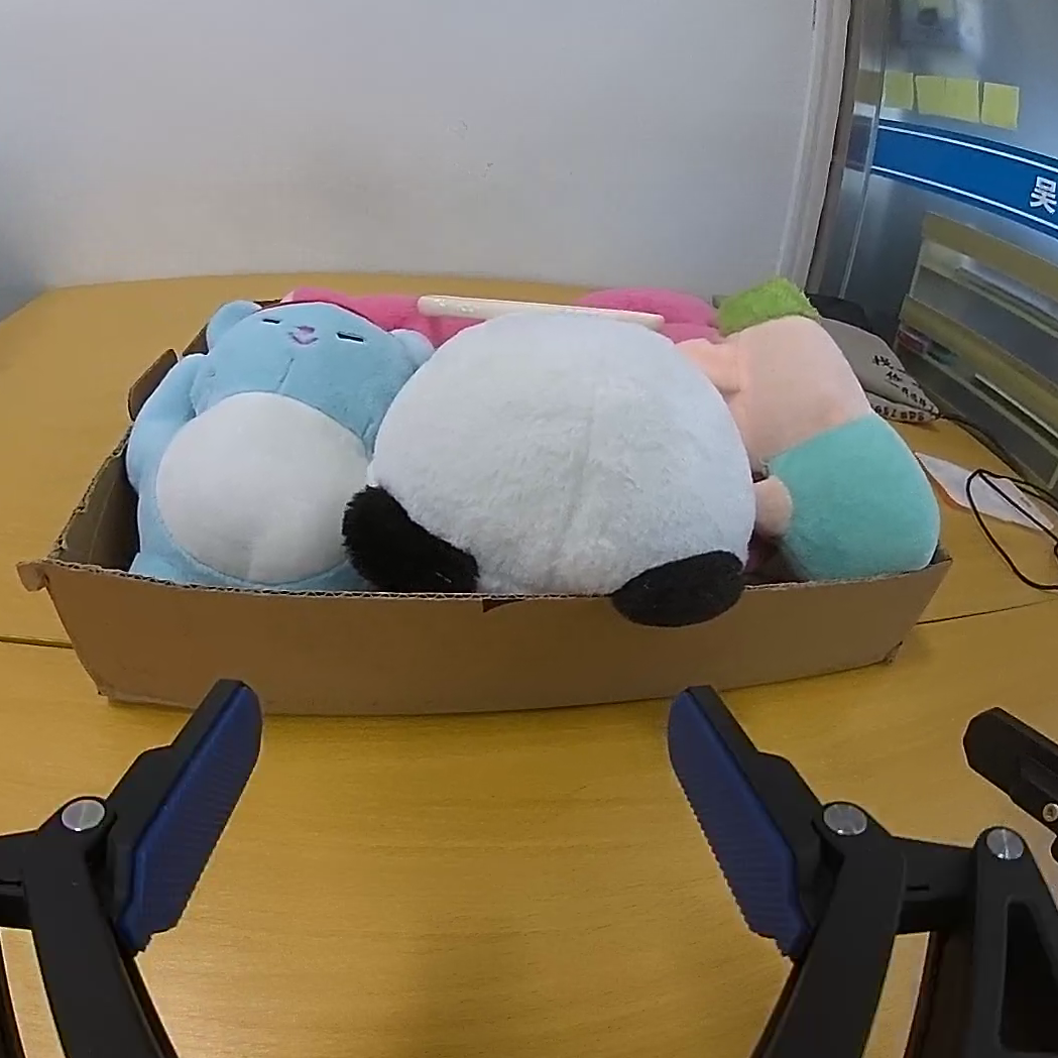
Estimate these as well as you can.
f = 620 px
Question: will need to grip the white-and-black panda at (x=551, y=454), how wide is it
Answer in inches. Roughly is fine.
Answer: around 6 in

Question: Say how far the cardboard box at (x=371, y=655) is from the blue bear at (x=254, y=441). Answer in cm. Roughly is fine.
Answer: around 10 cm

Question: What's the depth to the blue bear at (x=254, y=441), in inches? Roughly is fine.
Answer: around 10 in

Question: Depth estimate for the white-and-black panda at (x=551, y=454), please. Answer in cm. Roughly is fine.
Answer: around 20 cm

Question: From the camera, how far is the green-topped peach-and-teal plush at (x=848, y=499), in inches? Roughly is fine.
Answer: around 10 in

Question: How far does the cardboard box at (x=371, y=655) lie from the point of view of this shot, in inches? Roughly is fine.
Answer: around 9 in

